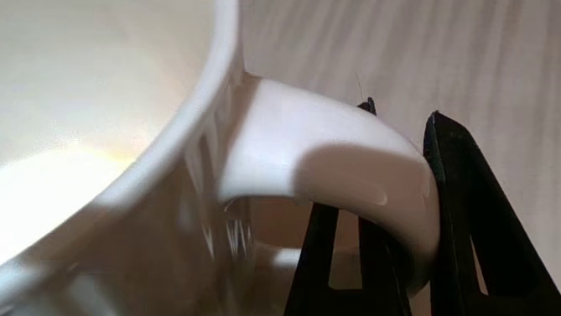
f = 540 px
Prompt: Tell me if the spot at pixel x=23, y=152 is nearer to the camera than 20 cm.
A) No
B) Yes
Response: B)

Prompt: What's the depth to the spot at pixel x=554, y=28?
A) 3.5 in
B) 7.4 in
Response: B)

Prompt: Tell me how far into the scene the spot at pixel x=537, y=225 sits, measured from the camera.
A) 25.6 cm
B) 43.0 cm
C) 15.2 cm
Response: C)

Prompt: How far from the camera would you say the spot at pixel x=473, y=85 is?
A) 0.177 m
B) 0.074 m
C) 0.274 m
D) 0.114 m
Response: A)

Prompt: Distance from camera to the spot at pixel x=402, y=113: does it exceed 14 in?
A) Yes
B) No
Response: B)

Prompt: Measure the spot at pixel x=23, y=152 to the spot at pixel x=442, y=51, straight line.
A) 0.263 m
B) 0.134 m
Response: B)

